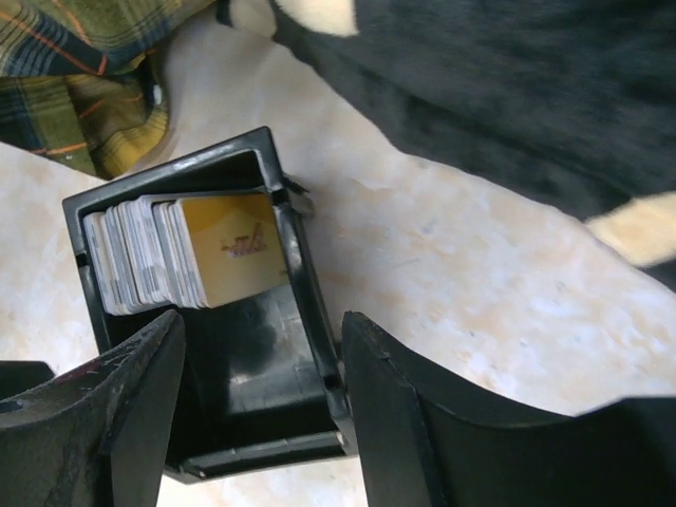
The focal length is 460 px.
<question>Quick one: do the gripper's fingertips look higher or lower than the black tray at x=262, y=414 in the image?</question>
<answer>higher</answer>
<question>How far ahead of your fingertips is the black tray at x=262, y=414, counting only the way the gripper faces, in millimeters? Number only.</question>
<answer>32</answer>
